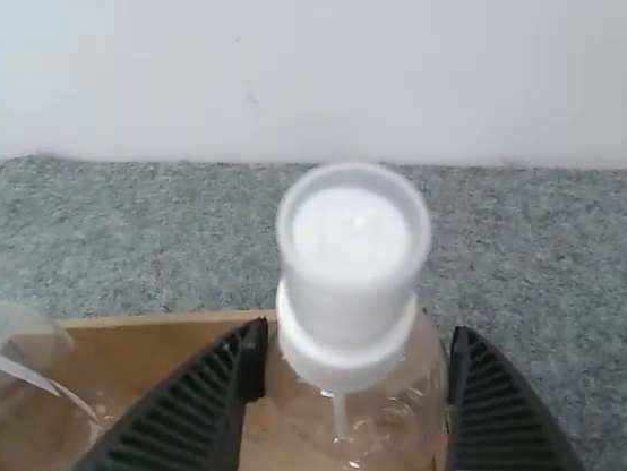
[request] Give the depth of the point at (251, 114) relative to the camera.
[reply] About 345 mm
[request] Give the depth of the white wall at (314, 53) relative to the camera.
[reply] About 299 mm
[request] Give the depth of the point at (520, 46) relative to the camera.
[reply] About 269 mm
